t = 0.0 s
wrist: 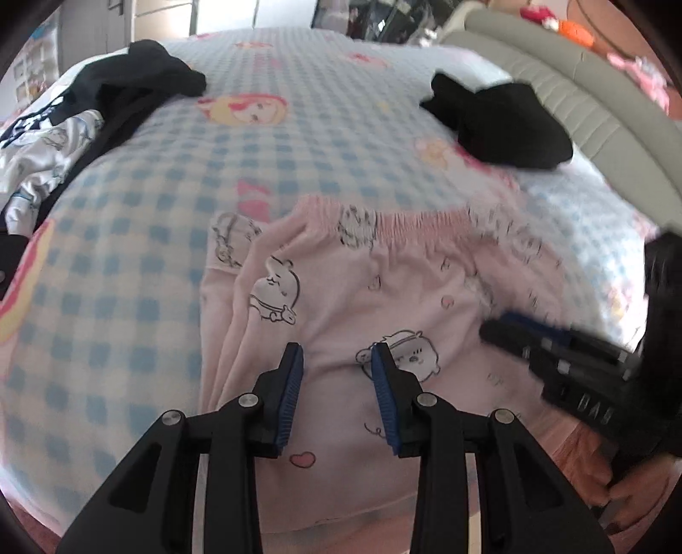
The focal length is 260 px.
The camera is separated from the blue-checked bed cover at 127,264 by 11.8 centimeters.
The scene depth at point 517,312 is 16.3 centimeters.
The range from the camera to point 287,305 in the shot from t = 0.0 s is 12.2 centimeters.
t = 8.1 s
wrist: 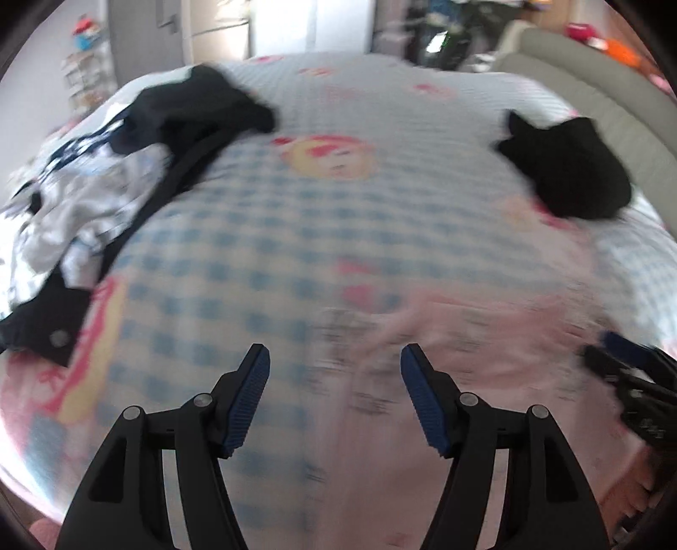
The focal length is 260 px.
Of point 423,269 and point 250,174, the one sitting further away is point 250,174.
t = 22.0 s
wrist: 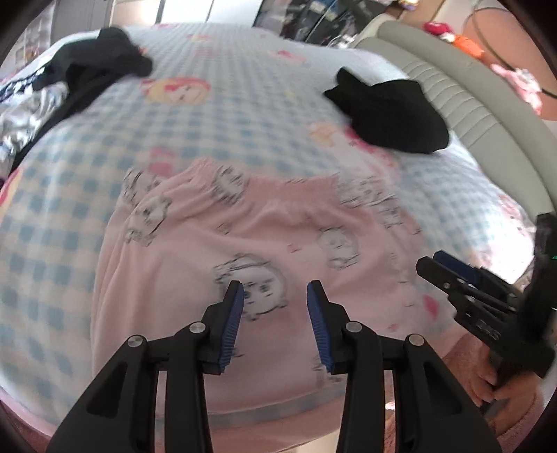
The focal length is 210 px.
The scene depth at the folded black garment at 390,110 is 35.3 centimeters.
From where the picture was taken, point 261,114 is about 28.1 centimeters away.
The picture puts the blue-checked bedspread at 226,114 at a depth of 25.2 centimeters.
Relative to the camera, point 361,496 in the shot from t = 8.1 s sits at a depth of 8.9 centimeters.
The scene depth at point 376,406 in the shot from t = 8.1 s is 11.7 centimeters.
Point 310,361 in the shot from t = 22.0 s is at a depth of 11.5 centimeters.
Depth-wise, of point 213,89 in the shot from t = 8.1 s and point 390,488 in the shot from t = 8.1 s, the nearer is point 390,488 in the shot from t = 8.1 s.
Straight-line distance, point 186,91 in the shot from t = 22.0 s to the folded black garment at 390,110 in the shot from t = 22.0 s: 39.5 centimeters.
